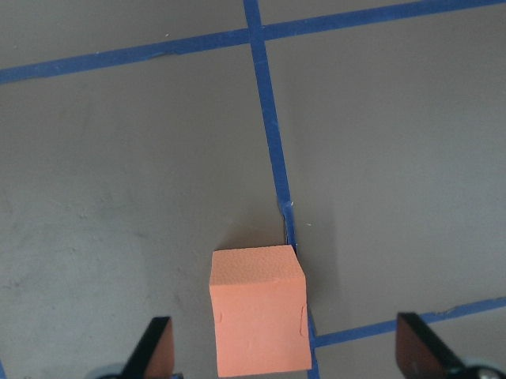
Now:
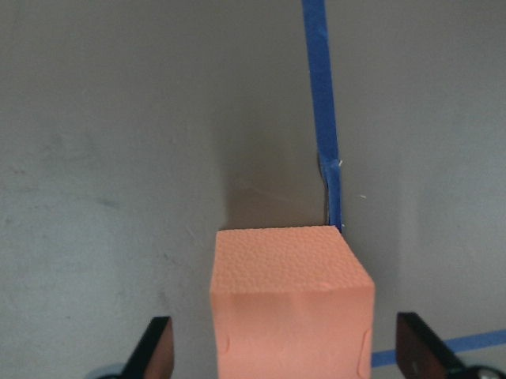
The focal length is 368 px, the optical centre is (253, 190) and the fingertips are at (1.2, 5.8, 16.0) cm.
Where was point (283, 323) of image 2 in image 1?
[253, 303]
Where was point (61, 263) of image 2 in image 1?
[108, 277]
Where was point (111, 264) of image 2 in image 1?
[142, 277]
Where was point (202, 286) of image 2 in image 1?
[204, 289]
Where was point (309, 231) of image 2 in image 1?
[273, 249]
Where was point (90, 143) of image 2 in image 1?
[130, 197]
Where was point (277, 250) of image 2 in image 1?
[251, 261]
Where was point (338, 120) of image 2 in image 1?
[289, 176]
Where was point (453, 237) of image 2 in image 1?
[371, 249]
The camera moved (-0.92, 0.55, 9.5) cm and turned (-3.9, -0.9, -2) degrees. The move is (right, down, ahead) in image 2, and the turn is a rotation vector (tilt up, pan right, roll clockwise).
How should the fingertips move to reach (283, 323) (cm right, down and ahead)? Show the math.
In image 1: (253, 303)
Lens distortion: small
With the camera's turn undone = (253, 303) rotated by (3.9, 0.9, 2) degrees = (255, 276)
Disparity in y = 276 − 323 = -47 px
Pixels from centre = 276 − 190 = 86 px
Depth = (focal length × move down − pixels from centre × move ahead) ÷ disparity = (368 × 0.55 − 86 × 9.5) ÷ (-47) = (202.4 − 817) ÷ (-47) = -614.6 ÷ (-47) = 13.1 cm
Right of the camera = (x − centre x) × depth ÷ focal length = (283 − 253) × 13.1 ÷ 368 = 1.1 cm
Down from the camera = (y − centre y) × depth ÷ focal length = (323 − 190) × 13.1 ÷ 368 = 4.7 cm
From the fingertips = (right, down, depth) − fingertips = (1.1, 4.7, 13.1) − (1.2, 5.8, 16.0) = (-0.1, -1.1, -2.9) cm
Between the fingers? maybe
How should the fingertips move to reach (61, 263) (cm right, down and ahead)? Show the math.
In image 1: (108, 277)
Lens distortion: small
With the camera's turn undone = (108, 277) rotated by (3.9, 0.9, 2) degrees = (114, 246)
Disparity in x = 114 − 61 = 53 px
Pixels from centre = 114 − 253 = -139 px
Depth = (focal length × move right − pixels from centre × move ahead) ÷ disparity = (368 × (-0.92) − (-139) × 9.5) ÷ 53 = (-338.56 − (-1320.5)) ÷ 53 = 981.94 ÷ 53 = 18.5 cm
Right of the camera = (x − centre x) × depth ÷ focal length = (61 − 253) × 18.5 ÷ 368 = -9.7 cm
Down from the camera = (y − centre y) × depth ÷ focal length = (263 − 190) × 18.5 ÷ 368 = 3.7 cm
From the fingertips = (right, down, depth) − fingertips = (-9.7, 3.7, 18.5) − (1.2, 5.8, 16.0) = (-10.9, -2.1, 2.5) cm
Between the fingers? no
